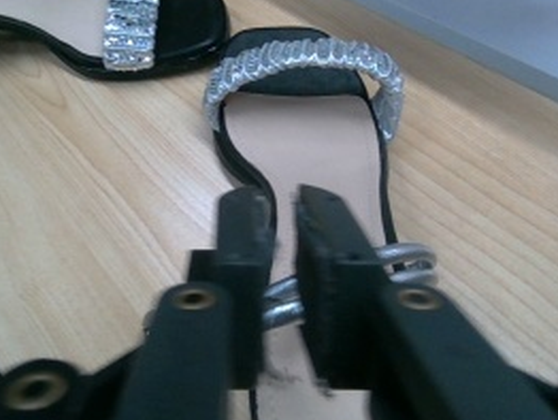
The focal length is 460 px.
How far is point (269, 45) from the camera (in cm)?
23.0
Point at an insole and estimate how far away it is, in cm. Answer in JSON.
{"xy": [305, 139], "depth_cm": 23.5}
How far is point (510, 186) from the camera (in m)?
0.223
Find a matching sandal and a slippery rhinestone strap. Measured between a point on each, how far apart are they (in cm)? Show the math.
Matching sandal: pixel (133, 30), depth ≈ 27.2 cm
Slippery rhinestone strap: pixel (133, 1), depth ≈ 27.4 cm
Gap in the image plane ≈ 1.9 cm
Depth gap = 27.4 - 27.2 = 0.2 cm
Distance = sqrt(gap in the image plane^2 + depth gap^2) = sqrt(1.9^2 + 0.2^2) = 1.9 cm
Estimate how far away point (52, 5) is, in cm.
31.0
